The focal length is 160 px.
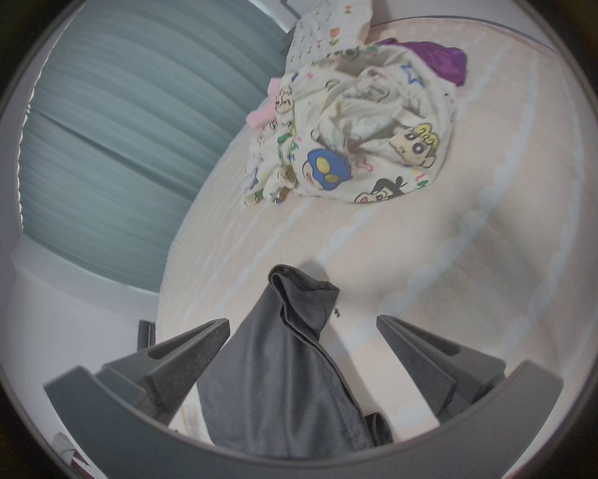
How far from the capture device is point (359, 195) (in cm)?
13.9

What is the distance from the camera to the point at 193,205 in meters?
1.01

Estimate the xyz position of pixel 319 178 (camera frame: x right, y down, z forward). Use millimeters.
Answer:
(18, -53, 135)

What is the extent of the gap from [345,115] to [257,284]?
221 millimetres

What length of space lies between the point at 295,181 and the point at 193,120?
4.575ft

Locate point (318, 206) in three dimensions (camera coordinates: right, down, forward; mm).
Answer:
(24, -40, 192)

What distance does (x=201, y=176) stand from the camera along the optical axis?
4.091 feet

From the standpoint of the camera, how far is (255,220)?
0.28 meters

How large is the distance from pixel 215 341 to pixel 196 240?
60.6cm

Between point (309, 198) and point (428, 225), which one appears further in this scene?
point (309, 198)

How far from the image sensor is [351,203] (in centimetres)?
16.2

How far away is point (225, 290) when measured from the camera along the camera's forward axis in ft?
0.90

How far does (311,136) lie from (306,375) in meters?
0.20

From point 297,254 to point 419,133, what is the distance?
0.17 m

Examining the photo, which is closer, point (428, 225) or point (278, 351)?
point (428, 225)

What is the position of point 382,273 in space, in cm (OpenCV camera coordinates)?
(6.7, 2.7, 12.1)

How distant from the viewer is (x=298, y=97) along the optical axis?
12.7 centimetres

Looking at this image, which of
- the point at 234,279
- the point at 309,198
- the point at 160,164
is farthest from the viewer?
the point at 160,164

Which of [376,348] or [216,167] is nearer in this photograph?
[376,348]

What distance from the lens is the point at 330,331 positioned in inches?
5.15

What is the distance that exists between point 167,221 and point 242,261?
1658 millimetres

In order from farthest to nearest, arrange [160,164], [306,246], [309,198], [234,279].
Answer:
[160,164], [234,279], [309,198], [306,246]

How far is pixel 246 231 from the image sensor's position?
291mm
